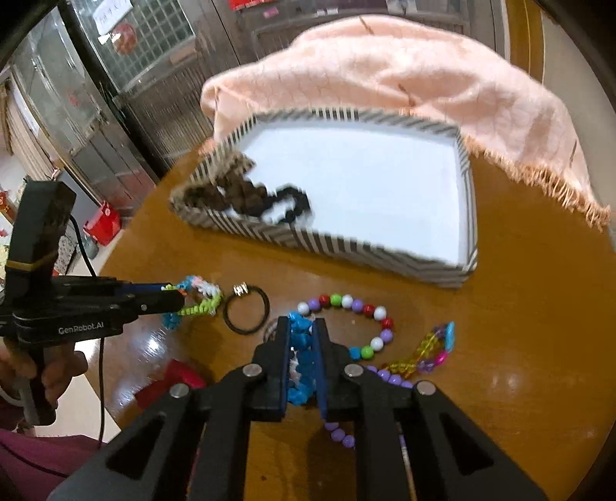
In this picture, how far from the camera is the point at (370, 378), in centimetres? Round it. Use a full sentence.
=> The point at (370, 378) lies at roughly 7 centimetres from the camera.
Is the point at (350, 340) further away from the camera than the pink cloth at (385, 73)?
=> no
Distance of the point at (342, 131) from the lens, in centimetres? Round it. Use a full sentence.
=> The distance between the lens and the point at (342, 131) is 31 centimetres.
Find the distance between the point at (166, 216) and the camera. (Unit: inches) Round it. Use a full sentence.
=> In camera coordinates, the point at (166, 216) has a depth of 13 inches.
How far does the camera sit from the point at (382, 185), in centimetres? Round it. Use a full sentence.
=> The point at (382, 185) is at a depth of 24 centimetres.
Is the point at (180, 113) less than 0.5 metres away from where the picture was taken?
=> no
